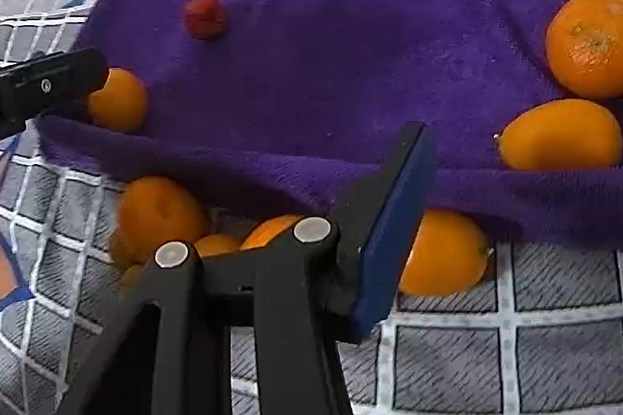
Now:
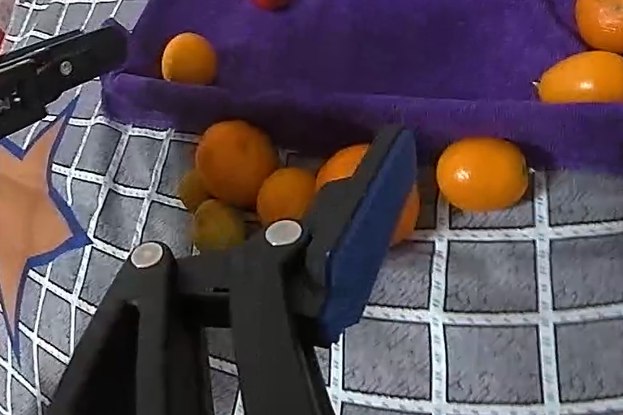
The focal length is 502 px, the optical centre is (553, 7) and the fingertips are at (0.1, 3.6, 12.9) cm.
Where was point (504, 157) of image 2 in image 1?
[459, 232]
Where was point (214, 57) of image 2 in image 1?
[145, 95]
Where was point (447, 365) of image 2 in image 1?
out of view
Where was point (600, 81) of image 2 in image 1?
[577, 135]
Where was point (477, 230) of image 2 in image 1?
[429, 314]
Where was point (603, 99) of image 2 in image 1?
[578, 162]
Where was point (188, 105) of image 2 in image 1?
[115, 154]
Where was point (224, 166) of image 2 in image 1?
[147, 229]
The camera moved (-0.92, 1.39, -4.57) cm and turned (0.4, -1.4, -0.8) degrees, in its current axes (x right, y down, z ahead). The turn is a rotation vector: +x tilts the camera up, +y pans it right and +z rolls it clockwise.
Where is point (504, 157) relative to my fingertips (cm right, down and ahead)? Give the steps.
Same point in image 1: (459, 232)
Lens distortion: too large to triangulate
Depth by eye ≈ 19.0 cm
Right of the camera ≈ -1.9 cm
Down from the camera ≈ 5.9 cm
Offset = (right, down, depth) - fingertips = (-1.9, 5.9, 19.0) - (0.1, 3.6, 12.9) = (-2.0, 2.3, 6.1) cm
Between the fingers? no
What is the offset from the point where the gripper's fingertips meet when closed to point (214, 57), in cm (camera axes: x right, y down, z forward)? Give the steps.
Same point in image 1: (145, 95)
Lens distortion: too large to triangulate
Depth by eye ≈ 23.6 cm
Right of the camera ≈ -19.2 cm
Down from the camera ≈ 2.8 cm
Offset = (right, down, depth) - fingertips = (-19.2, 2.8, 23.6) - (0.1, 3.6, 12.9) = (-19.3, -0.8, 10.7) cm
Between the fingers? no
